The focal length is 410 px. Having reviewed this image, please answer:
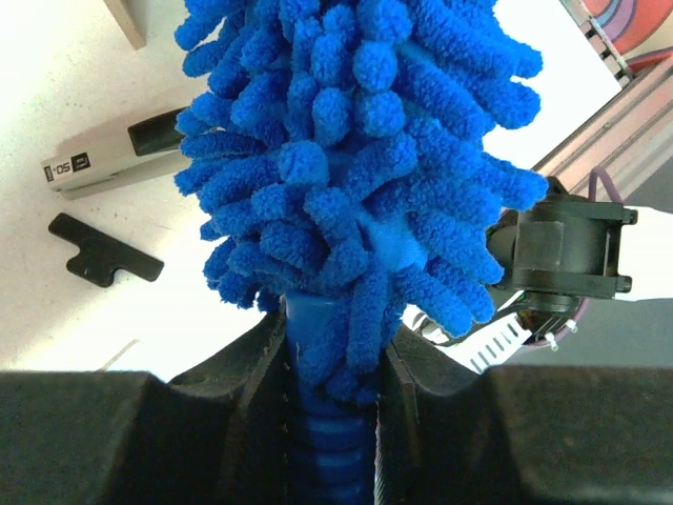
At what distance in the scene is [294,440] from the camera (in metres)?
0.104

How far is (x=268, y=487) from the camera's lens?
0.080 metres

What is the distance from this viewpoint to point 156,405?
3.7 cm

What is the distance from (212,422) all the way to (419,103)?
0.227ft

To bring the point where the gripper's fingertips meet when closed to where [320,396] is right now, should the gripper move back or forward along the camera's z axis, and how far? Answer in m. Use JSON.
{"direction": "back", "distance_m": 0.050}

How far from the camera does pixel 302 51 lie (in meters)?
0.083

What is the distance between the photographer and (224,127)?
100 mm

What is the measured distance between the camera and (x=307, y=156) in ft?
0.272

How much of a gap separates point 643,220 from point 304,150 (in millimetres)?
289

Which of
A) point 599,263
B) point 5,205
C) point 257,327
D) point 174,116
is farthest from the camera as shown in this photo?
point 5,205

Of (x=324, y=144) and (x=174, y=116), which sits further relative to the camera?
(x=174, y=116)

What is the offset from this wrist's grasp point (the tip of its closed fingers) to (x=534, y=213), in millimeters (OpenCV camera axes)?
(151, -47, 161)

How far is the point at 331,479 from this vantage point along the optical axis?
101 mm

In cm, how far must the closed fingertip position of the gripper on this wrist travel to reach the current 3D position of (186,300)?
27.2

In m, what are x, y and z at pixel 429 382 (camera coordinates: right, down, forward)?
(0.016, 0.023, 0.072)

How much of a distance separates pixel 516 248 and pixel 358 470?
267 mm

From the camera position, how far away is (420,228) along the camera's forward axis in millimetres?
92

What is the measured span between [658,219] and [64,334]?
1.562 ft

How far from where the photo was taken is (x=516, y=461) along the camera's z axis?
37 millimetres

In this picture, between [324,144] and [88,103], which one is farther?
[88,103]

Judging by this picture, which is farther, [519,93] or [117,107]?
[117,107]

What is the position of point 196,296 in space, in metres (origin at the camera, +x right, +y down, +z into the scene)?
(-0.131, 0.041, 0.384)

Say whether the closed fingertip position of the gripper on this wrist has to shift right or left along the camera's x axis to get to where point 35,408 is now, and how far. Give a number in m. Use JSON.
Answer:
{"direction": "left", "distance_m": 0.022}

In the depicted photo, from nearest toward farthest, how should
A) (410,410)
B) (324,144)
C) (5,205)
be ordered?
(410,410)
(324,144)
(5,205)

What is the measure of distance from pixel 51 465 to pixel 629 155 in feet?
1.862

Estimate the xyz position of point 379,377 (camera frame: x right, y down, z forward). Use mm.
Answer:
(10, 30, 99)

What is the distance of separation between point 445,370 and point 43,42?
1.513ft
